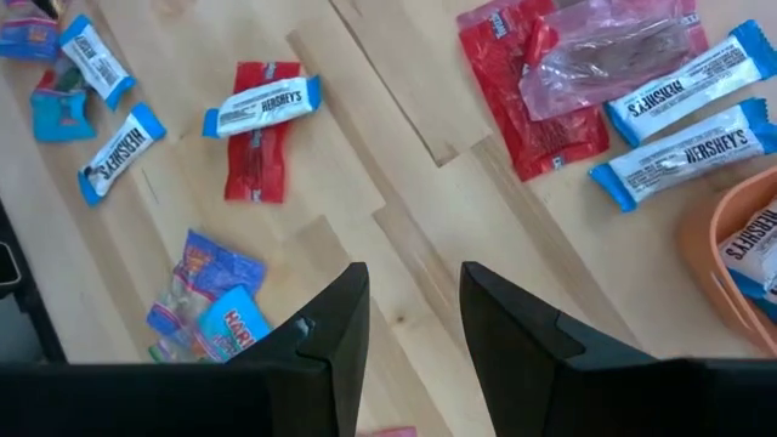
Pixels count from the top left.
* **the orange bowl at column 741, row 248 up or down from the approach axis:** down
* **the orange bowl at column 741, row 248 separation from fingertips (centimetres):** 20.4
